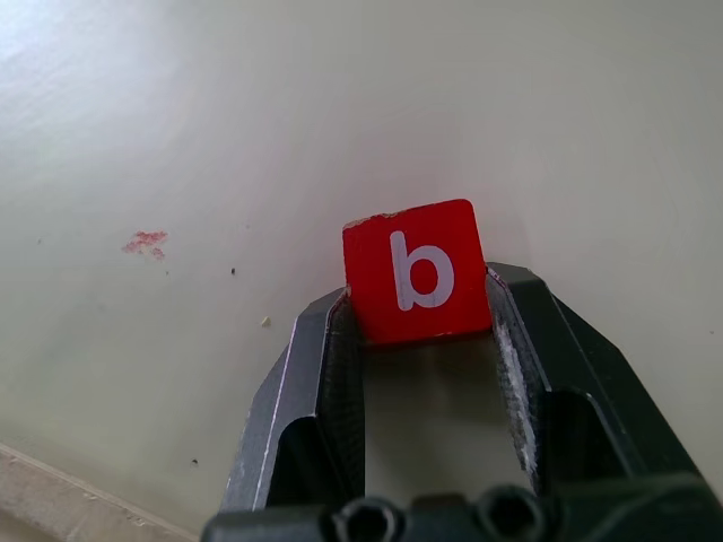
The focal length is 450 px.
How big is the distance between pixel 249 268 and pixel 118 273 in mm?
40

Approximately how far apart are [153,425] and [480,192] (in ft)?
0.339

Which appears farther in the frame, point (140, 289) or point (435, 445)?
point (140, 289)

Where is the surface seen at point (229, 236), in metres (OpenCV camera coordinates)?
(-0.037, -0.011, 0.131)

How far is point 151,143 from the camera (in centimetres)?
15.2

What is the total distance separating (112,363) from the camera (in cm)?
11.7

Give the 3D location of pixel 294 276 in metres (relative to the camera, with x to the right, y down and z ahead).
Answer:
(-0.016, 0.001, 0.121)

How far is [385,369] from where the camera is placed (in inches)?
4.08

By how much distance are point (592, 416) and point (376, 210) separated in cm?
7.9

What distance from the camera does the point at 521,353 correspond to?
72 millimetres

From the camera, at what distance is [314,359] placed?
7.5 centimetres

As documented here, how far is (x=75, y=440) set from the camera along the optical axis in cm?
10.5

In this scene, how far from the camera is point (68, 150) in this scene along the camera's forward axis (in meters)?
0.156

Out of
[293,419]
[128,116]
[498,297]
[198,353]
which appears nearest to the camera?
[293,419]

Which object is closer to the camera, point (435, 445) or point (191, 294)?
point (435, 445)

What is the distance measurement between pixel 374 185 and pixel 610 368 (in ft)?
0.269

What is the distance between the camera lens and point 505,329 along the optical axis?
0.266 ft

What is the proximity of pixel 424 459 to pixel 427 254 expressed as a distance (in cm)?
4.4

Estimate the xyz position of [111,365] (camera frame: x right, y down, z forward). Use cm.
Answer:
(-6.4, 2.4, 11.7)

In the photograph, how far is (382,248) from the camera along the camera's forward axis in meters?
0.105

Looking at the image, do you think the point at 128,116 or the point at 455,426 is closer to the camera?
the point at 455,426

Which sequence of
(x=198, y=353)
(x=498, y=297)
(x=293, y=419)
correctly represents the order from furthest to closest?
1. (x=198, y=353)
2. (x=498, y=297)
3. (x=293, y=419)
